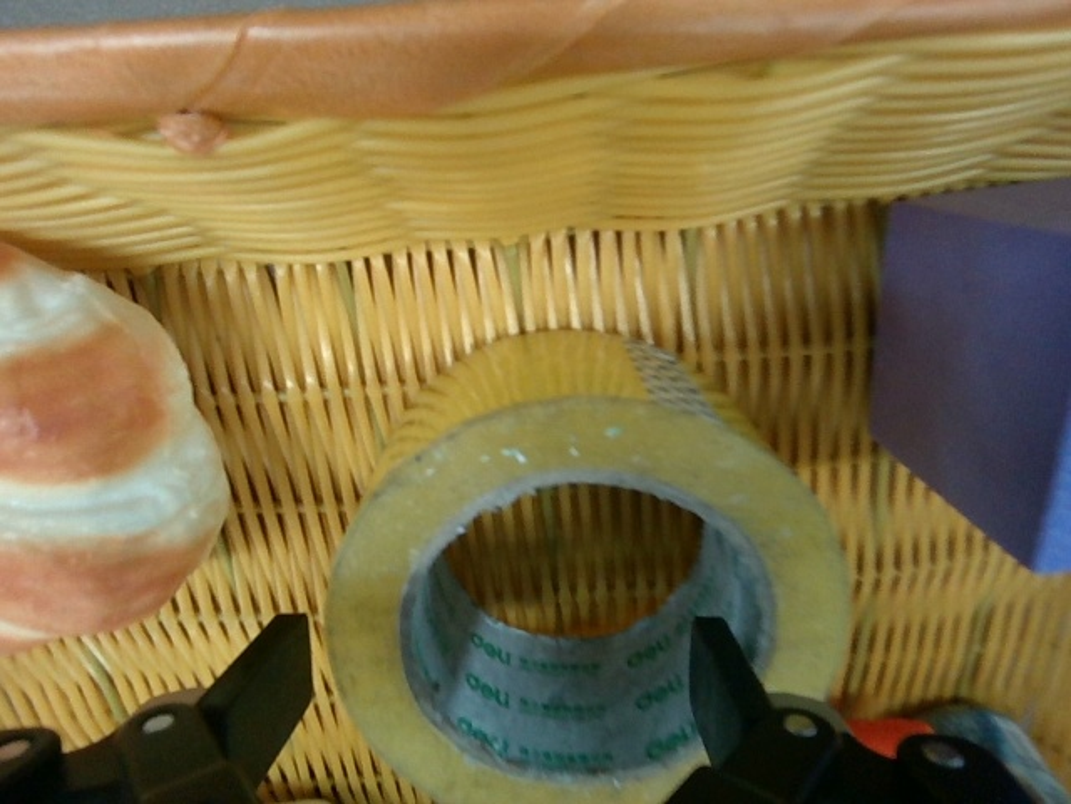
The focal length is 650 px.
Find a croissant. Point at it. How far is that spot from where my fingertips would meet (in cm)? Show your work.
Where the fingertips would meet: at (500, 654), depth ≈ 16.4 cm
Croissant: at (84, 453), depth ≈ 12.2 cm
Ahead = object depth - fingertip depth = 12.2 - 16.4 = -4.2 cm
Right of the fingertips ≈ -7.6 cm
Down from the fingertips ≈ -5.4 cm
Straight-line distance = sqrt(ahead^2 + right^2 + down^2) = sqrt((-4.2)^2 + (-7.6)^2 + (-5.4)^2) = 10.2 cm
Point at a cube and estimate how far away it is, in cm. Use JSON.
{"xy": [986, 354], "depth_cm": 12.3}
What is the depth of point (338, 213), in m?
0.132
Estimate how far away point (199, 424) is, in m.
0.145
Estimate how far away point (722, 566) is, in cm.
16.5
